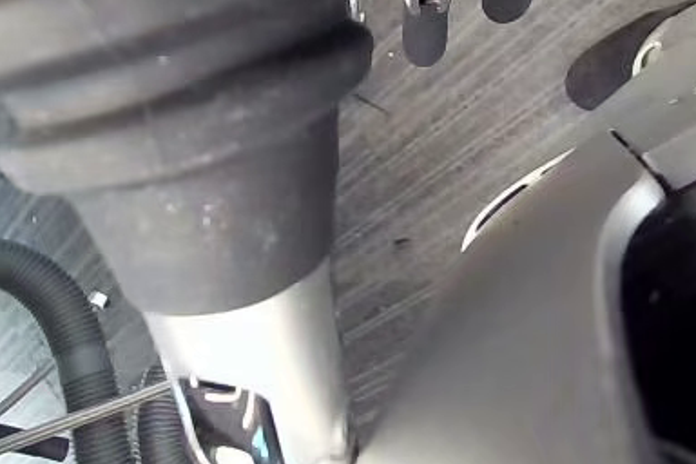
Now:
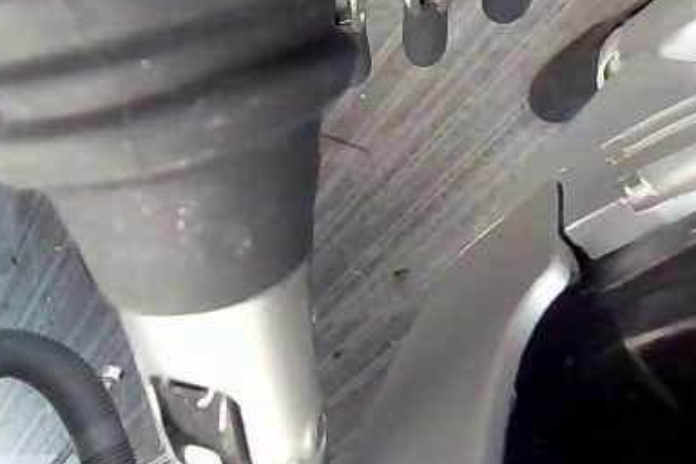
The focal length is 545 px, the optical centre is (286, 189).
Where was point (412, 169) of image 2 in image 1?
[430, 137]
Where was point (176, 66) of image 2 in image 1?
moved
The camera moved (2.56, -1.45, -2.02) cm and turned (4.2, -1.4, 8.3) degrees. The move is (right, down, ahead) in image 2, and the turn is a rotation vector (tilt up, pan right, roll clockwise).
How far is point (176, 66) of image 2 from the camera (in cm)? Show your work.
Same point in image 1: it moved, so can't triangulate
Depth by eye ≈ 4.5 cm
